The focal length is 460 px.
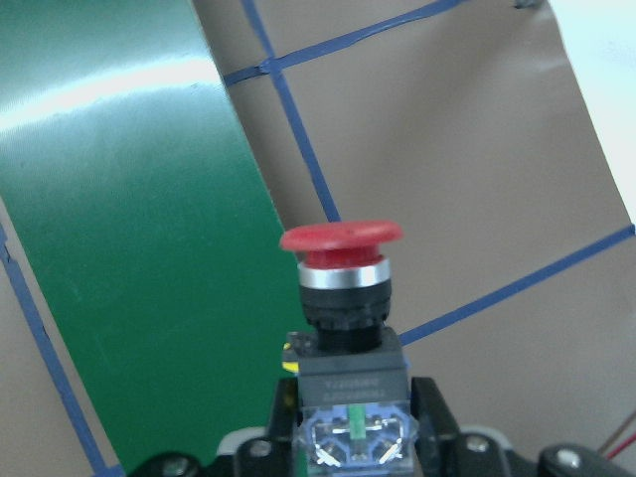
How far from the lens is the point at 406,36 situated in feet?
1.239

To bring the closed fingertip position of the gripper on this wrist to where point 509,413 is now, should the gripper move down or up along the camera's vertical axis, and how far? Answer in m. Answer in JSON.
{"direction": "down", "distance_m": 0.088}

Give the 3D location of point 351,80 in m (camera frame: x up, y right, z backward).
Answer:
(0.127, 0.025, -0.373)

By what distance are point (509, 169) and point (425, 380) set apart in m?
0.283

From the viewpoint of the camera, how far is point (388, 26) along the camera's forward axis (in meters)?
0.377

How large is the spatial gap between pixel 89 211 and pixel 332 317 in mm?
205

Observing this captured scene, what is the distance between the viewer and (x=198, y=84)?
29.0 cm

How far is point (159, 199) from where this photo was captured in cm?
28.7

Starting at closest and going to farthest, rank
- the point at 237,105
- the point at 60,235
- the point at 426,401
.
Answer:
1. the point at 426,401
2. the point at 60,235
3. the point at 237,105

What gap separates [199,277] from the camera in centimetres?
28.9

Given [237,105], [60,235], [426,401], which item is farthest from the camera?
[237,105]

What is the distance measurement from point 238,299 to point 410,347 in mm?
159

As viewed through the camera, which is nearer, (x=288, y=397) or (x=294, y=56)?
(x=288, y=397)

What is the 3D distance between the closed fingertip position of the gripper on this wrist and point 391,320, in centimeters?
21.9

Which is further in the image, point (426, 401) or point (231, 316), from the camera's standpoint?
point (231, 316)

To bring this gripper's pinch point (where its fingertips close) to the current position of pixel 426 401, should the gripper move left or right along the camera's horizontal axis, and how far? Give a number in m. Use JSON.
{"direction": "right", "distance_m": 0.020}

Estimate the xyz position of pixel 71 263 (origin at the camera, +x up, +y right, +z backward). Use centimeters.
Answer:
(-1.5, -15.2, -28.1)

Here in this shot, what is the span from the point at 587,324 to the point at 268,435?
363mm

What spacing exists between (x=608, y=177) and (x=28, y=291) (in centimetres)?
47.8

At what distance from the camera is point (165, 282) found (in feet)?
0.942

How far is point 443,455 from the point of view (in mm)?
116

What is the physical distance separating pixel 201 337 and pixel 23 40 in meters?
0.213

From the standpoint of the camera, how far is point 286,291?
29.4 centimetres

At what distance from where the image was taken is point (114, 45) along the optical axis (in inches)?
11.27

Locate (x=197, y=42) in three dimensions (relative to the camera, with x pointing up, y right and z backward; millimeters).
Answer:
(124, -77, -291)

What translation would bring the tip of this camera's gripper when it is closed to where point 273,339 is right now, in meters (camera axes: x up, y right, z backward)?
(-0.006, -0.041, -0.133)

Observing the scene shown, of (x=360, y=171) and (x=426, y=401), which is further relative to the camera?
(x=360, y=171)
